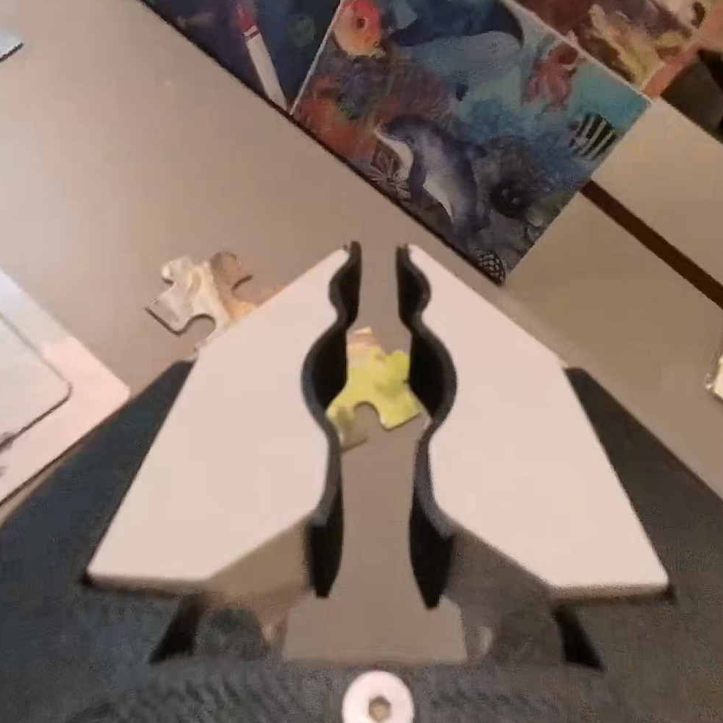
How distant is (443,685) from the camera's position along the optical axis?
0.179 feet

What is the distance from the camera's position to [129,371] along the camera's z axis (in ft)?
0.761

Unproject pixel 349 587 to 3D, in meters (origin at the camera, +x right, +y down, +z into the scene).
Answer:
(-0.004, 0.078, 0.218)

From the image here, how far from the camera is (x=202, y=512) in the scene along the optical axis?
7.4 cm

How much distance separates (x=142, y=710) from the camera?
54mm

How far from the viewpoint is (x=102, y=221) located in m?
0.259

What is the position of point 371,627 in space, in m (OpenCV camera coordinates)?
(0.004, 0.090, 0.214)

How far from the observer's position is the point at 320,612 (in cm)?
21.1

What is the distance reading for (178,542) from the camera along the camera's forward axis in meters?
0.071

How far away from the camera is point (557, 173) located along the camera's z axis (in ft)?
0.872

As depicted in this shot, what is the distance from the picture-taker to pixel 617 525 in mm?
71
